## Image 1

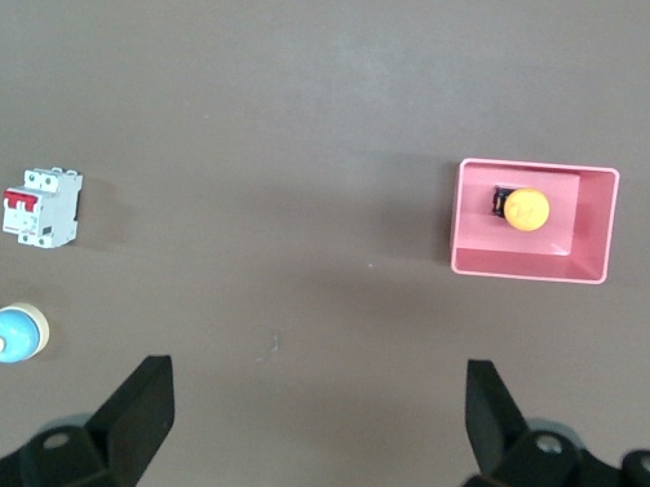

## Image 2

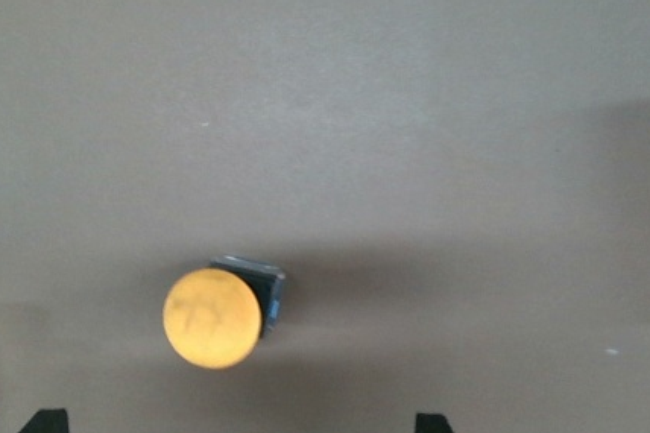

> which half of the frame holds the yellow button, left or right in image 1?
right
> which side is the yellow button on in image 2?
left
